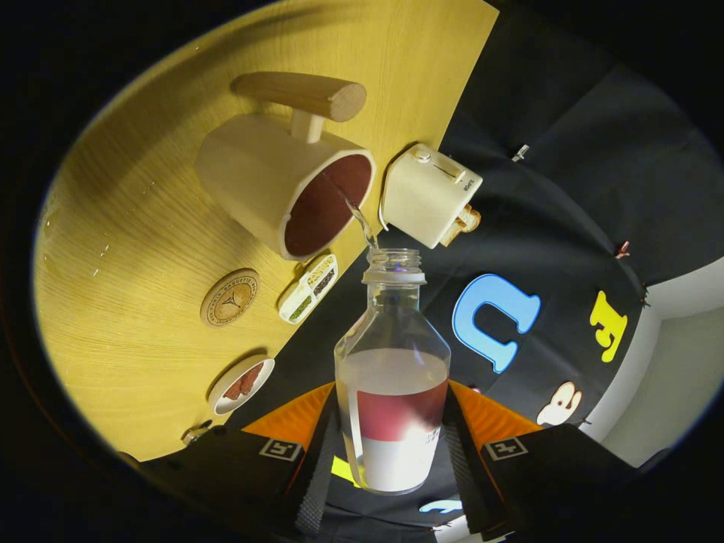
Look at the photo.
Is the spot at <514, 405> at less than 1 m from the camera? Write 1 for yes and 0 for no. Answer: 1
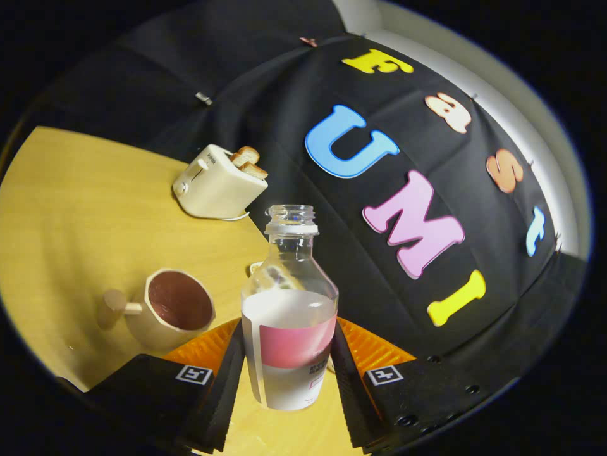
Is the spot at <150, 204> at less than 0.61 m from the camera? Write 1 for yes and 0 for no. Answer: 1
